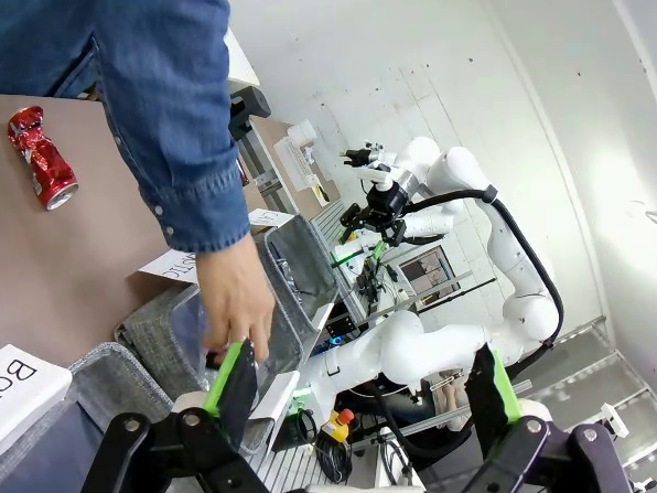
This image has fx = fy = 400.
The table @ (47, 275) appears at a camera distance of 1.3 feet.
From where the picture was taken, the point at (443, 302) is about 10.9 feet away.
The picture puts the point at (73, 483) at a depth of 1.0 feet.
